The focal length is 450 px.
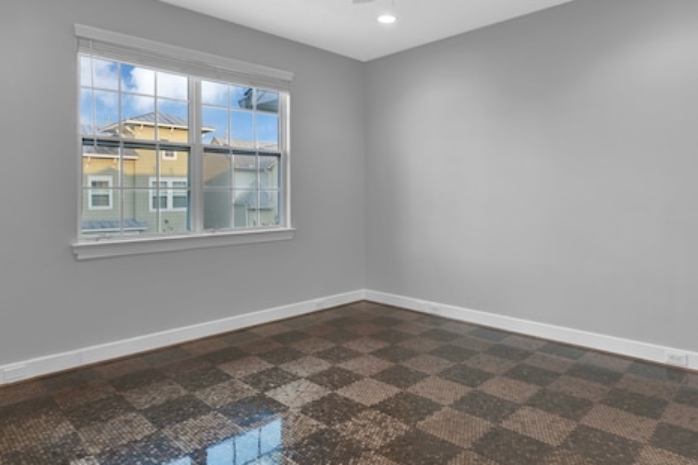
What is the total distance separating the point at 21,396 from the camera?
123 inches

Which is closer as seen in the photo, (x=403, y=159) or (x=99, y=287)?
(x=99, y=287)

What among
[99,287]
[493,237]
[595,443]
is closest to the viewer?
[595,443]

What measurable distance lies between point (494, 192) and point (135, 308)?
3.40m

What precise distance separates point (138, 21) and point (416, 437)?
12.3 ft

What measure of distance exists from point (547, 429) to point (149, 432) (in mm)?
2240

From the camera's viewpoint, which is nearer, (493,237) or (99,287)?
(99,287)

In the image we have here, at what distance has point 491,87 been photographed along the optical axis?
4317mm

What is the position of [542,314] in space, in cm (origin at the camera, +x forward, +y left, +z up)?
(411, -179, -75)

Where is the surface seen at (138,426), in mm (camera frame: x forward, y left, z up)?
(2711, 1200, -1110)

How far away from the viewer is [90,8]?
350 centimetres

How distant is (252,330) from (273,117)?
7.23 ft

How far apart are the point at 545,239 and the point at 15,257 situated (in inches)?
165

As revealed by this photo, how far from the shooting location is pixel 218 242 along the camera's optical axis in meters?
4.32

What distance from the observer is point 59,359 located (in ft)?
11.4

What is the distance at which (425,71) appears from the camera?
4.87 metres

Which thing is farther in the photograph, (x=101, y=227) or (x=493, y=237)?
(x=493, y=237)

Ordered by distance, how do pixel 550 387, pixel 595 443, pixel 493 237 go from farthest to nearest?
pixel 493 237 > pixel 550 387 > pixel 595 443

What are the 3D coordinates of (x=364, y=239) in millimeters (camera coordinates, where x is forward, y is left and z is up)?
(5675, -199, -75)

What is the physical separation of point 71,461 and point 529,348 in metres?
3.29

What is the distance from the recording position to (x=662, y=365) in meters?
3.42

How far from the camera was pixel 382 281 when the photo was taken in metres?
5.53

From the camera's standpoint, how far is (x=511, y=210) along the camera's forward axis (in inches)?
168
